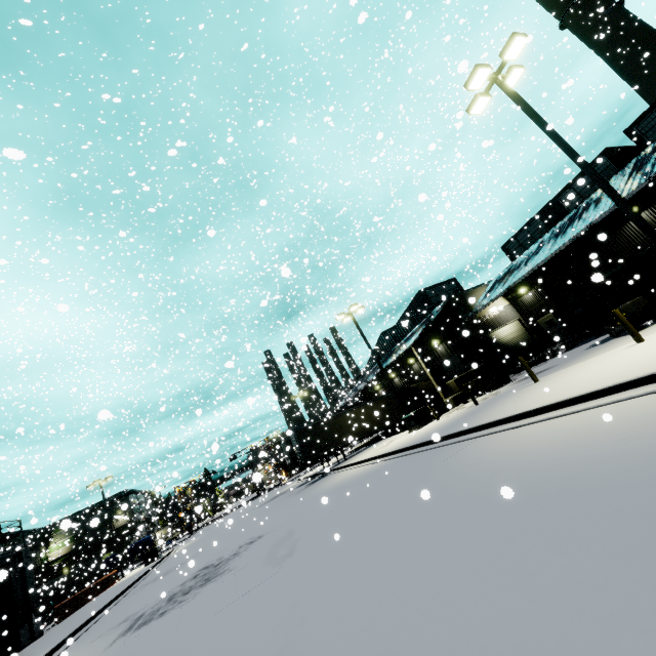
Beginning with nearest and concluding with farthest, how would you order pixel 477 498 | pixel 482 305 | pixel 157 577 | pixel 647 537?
pixel 647 537
pixel 477 498
pixel 157 577
pixel 482 305

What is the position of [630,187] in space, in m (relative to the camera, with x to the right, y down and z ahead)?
(15.47, -7.20, 16.75)

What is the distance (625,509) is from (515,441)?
4.89 m

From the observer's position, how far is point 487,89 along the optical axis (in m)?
11.6

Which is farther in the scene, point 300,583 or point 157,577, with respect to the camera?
point 157,577

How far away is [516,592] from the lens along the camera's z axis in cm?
297

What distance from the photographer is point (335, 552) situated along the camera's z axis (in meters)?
6.78

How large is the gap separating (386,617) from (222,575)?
9.22 m

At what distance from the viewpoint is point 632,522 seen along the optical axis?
121 inches

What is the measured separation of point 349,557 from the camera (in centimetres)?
614

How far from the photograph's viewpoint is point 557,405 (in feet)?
27.0

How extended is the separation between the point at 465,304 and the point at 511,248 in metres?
8.72

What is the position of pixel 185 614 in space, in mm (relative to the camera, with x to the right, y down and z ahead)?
(-3614, 7240, 8289)

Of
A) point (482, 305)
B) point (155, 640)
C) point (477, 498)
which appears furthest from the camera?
point (482, 305)

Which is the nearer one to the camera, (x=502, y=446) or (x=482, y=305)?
(x=502, y=446)

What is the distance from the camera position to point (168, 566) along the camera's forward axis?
23.0 m

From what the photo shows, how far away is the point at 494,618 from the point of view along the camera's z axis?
2807 mm

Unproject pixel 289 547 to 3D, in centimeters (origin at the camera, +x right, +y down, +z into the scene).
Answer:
(-109, 626, 934)

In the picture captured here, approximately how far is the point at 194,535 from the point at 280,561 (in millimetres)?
50255

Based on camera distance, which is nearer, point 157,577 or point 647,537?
point 647,537

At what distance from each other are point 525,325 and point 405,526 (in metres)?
28.6

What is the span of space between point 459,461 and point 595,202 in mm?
20961

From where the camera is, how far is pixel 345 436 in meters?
29.3
